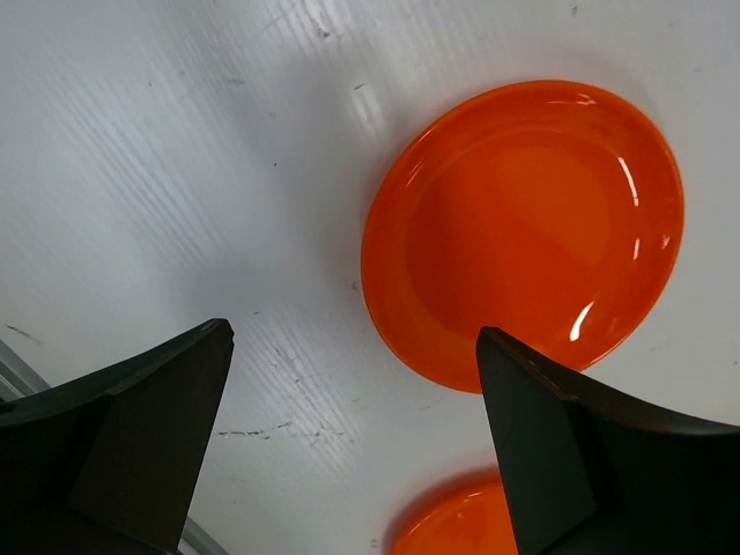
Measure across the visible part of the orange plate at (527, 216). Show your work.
Real span ≈ 15.0 cm
Edge pixels: (362, 266), (682, 198)
Span in pixels = √((682 − 362)² + (266 − 198)²) = 327 px
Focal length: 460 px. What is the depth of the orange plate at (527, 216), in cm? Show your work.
Distance = focal length × real span / span in pixels = 460 × 15.0 / 327 = 21.1 cm
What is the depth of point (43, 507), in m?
0.07
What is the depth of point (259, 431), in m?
0.25
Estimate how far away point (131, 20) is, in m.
0.17
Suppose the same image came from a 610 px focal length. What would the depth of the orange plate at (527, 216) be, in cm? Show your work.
Distance = focal length × real span / span in pixels = 610 × 15.0 / 327 = 28.0 cm
